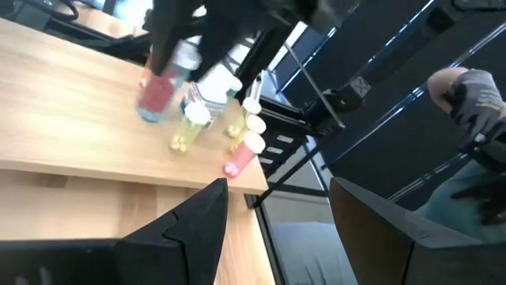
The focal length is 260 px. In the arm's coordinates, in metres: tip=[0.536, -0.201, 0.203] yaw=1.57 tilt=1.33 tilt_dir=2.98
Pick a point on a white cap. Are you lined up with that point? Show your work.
White cap: pixel (254, 141)
Where the gripper would land if it went straight down: below the picture
Error right in the picture ≈ 0.038 m
Error up in the picture ≈ 0.161 m
Picture right, in the arm's axes = (cos(yaw), sin(yaw)) = (cos(1.57), sin(1.57)) = (0.001, 1.000)
Picture up, in the arm's axes = (-sin(yaw), cos(yaw)) = (-1.000, 0.001)
Move = error right × picture right + error up × picture up = 0.038 × (0.001, 1.000) + 0.161 × (-1.000, 0.001) = (-0.161, 0.038) m
Goal = tip + move = (0.536, -0.201) + (-0.161, 0.038) = (0.375, -0.163) m
Distance to move = √((-0.161)² + 0.038²) = 0.165 m
Lined up (within 0.02 m)? 0.165 ≥ 0.02, so no
